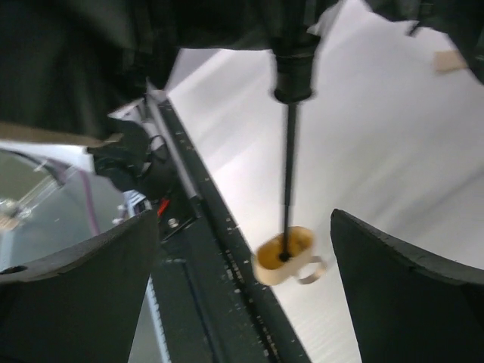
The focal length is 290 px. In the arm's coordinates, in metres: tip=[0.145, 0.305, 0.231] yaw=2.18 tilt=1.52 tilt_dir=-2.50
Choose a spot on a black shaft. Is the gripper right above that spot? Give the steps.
Black shaft: pixel (291, 125)
Going straight down, the gripper lands at: (343, 304)
Error right in the picture ~ 0.034 m (measured parallel to the ground, though from here the point appears left of the landing spot)
Error up in the picture ~ 0.041 m
Picture right, in the arm's axes = (cos(yaw), sin(yaw)) = (cos(2.18), sin(2.18)) = (-0.572, 0.820)
Picture up, in the arm's axes = (-sin(yaw), cos(yaw)) = (-0.820, -0.572)
Move = error right * picture right + error up * picture up = 0.034 * (-0.572, 0.820) + 0.041 * (-0.820, -0.572) = (-0.053, 0.004) m
Goal = tip + move = (0.145, 0.305) + (-0.053, 0.004) = (0.092, 0.309) m
Length of the move = sqrt((-0.053)**2 + 0.004**2) = 0.053 m
Lined up (within 0.02 m)? 0.053 >= 0.02, so no
